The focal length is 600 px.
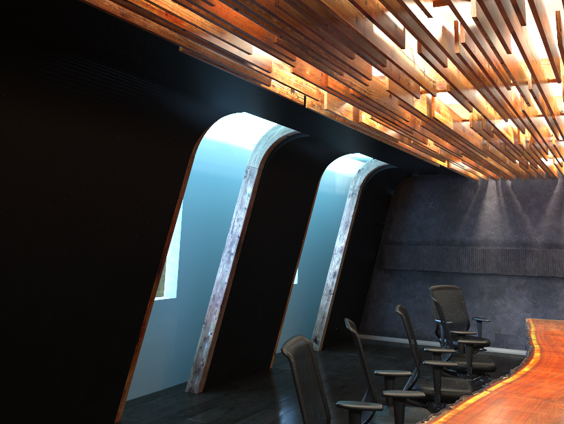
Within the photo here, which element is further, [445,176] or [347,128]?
[445,176]

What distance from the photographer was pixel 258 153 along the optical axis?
7.41 meters

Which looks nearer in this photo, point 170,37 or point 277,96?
point 170,37

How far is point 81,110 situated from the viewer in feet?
15.8

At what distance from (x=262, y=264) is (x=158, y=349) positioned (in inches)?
62.8

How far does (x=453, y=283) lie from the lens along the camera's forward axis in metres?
11.1

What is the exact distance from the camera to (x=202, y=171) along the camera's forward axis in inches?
330

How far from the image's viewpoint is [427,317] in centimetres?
1129

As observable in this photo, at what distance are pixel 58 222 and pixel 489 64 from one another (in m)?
3.57

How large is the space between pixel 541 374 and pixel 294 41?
134 inches

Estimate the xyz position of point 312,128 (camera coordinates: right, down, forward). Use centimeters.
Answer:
(34, -93, 667)

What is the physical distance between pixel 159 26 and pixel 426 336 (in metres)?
9.28

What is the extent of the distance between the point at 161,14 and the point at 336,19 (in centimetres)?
90

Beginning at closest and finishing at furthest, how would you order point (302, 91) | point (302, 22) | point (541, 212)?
1. point (302, 22)
2. point (302, 91)
3. point (541, 212)

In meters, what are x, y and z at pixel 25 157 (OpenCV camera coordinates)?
(-1.92, -0.41, 4.58)

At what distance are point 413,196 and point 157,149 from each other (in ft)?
22.5

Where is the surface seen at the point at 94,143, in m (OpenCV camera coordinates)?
(-1.58, -0.57, 5.09)

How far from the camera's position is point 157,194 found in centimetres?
595

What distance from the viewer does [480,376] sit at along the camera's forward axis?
6.80m

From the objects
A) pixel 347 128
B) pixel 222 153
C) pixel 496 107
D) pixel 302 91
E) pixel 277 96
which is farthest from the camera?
pixel 222 153

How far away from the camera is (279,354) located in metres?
10.2

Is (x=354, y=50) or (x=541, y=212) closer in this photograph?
(x=354, y=50)

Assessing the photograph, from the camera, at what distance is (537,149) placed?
22.5 ft
